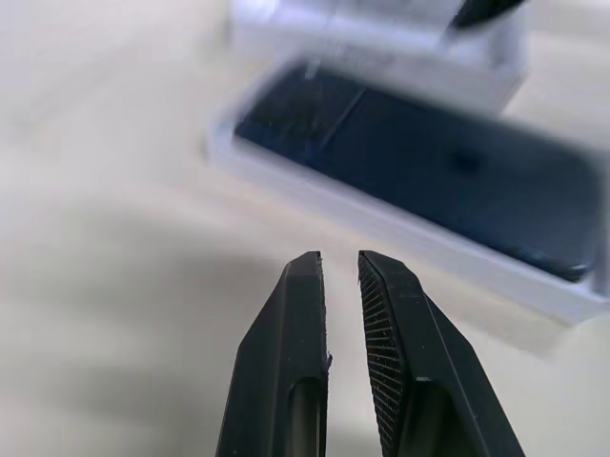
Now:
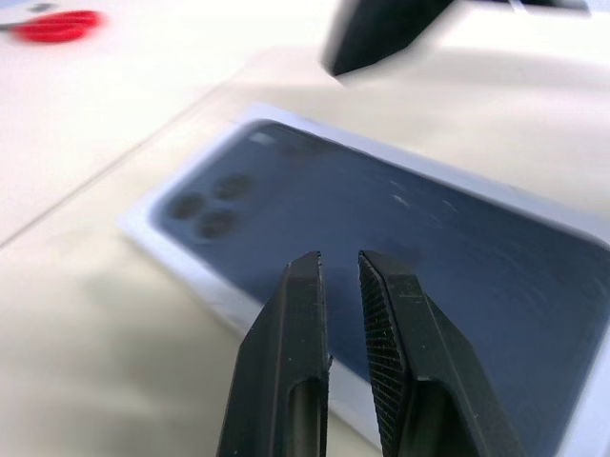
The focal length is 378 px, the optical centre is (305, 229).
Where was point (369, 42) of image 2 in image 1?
out of view
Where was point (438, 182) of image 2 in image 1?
moved
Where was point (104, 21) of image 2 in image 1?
out of view
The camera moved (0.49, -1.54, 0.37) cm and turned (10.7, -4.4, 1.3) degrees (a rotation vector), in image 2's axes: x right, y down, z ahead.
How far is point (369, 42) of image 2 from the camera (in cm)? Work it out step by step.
Match in image 1: out of view, so can't triangulate
Depth by eye ≈ 12.9 cm
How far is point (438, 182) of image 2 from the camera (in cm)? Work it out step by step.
Match in image 1: it moved, so can't triangulate
Depth by eye ≈ 13.9 cm
